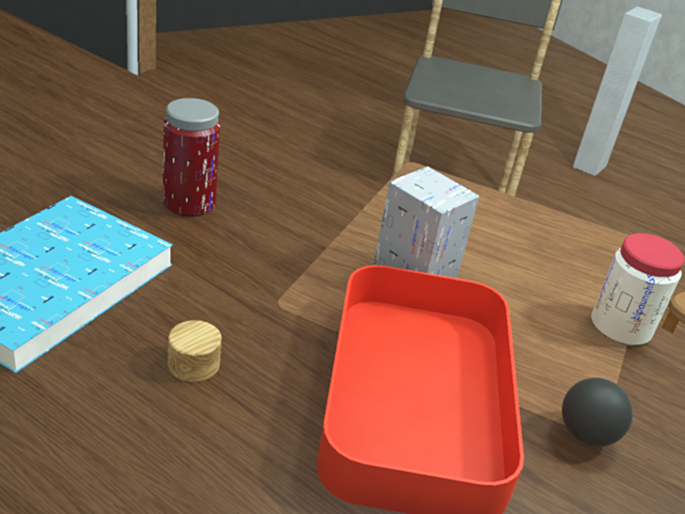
Depth reading at the box located at (425, 224), in cm?
about 90 centimetres
What distance is point (632, 278) from the camera at, in cm?
about 90 centimetres
Camera distance of point (417, 441), in cm?
about 77 centimetres
distance the box located at (425, 224) and point (474, 247)
I need it in cm.
about 20 centimetres
How far apart are the bin located at (422, 398) and the jar located at (637, 289) in real space, point to point, in cm?
about 28 centimetres
How far is the bin located at (422, 398) from me, looking through this camera, in cm?
about 82 centimetres
Say the depth of point (151, 151). I need it in cm.
about 116 centimetres
